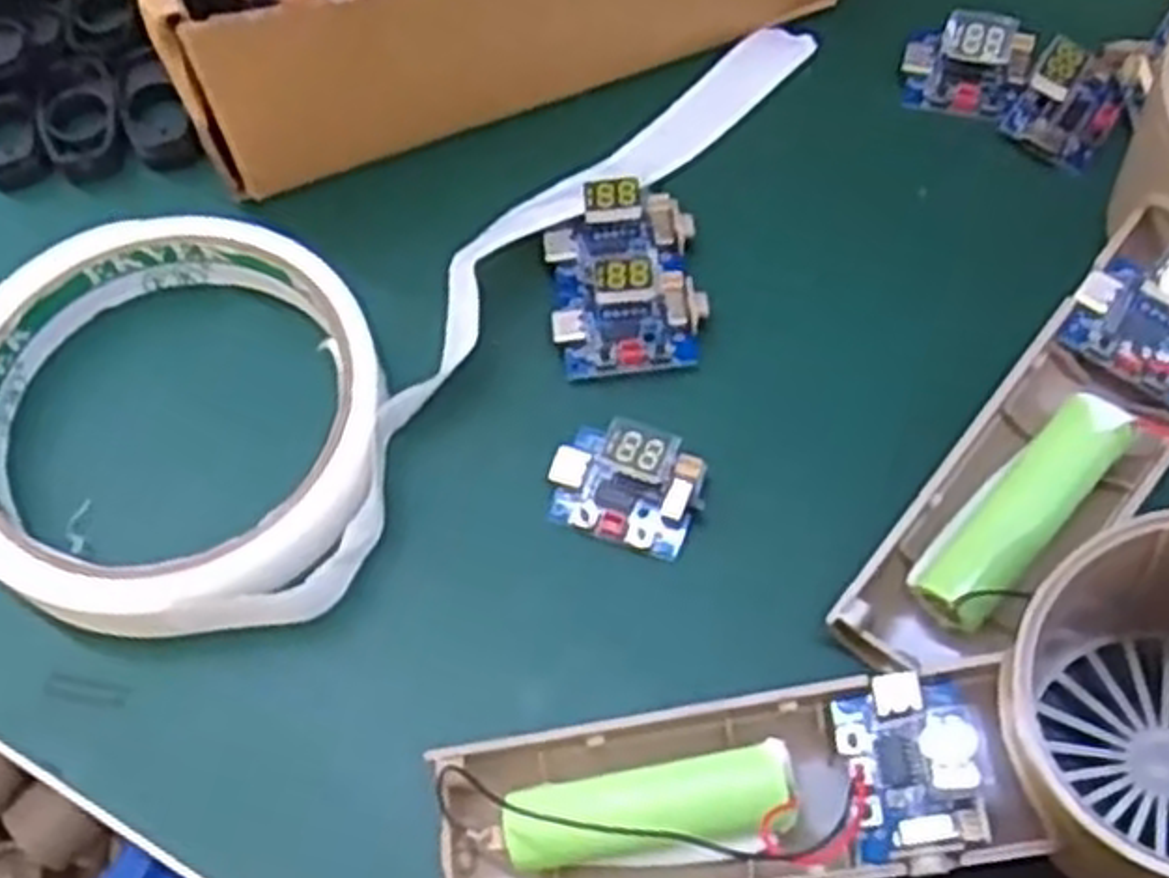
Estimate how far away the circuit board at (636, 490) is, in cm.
26.0
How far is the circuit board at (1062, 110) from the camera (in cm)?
29.5
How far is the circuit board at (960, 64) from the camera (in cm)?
30.0
